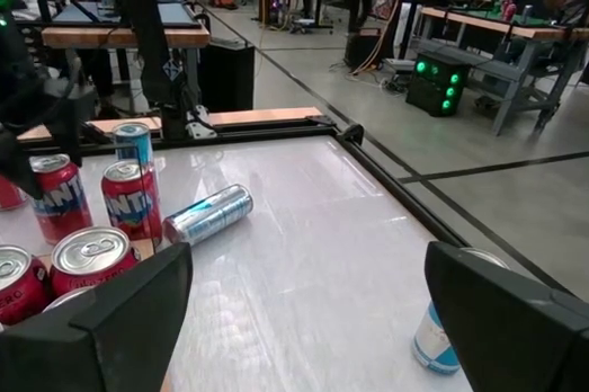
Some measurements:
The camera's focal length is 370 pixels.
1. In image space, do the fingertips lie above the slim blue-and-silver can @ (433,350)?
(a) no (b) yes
b
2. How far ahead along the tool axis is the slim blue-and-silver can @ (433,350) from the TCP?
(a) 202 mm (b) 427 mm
a
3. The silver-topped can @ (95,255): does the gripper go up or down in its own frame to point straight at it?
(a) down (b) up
a
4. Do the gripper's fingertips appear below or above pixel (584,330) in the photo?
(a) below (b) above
b
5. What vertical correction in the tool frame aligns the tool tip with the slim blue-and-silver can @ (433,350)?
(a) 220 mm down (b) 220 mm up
a
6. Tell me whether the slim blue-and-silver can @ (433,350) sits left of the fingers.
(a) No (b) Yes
a
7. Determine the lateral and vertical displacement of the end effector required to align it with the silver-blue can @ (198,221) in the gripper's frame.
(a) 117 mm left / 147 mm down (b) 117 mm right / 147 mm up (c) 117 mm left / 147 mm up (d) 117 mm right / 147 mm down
a
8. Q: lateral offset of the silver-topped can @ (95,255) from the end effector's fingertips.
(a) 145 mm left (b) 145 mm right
a
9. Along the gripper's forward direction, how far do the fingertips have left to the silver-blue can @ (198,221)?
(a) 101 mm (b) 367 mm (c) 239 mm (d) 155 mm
b
